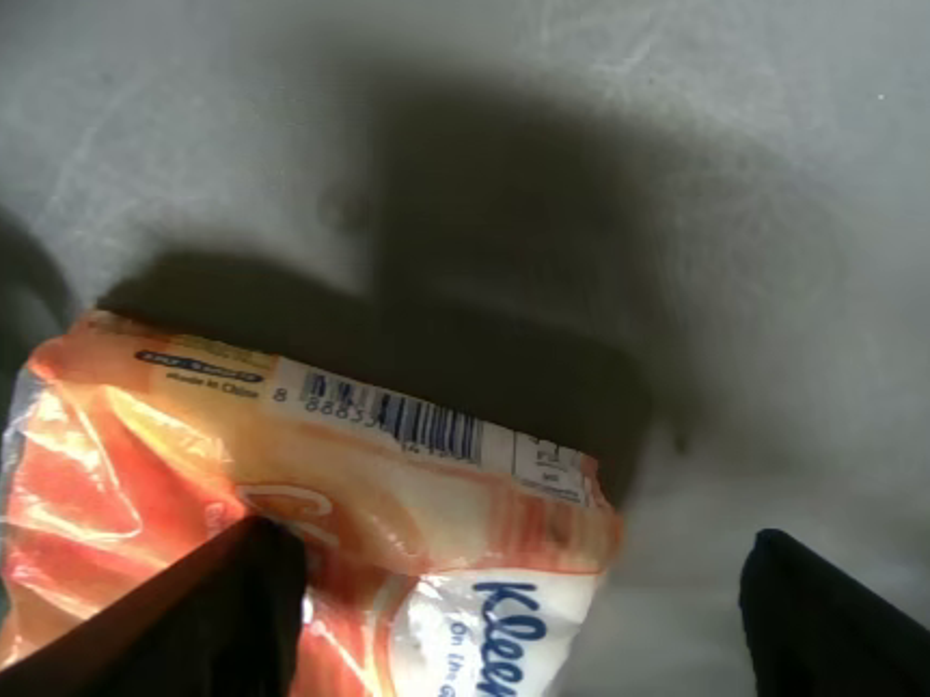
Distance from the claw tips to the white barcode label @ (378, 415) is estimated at 26 mm.
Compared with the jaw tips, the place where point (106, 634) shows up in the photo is lower.
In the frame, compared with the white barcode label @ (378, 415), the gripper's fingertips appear lower.
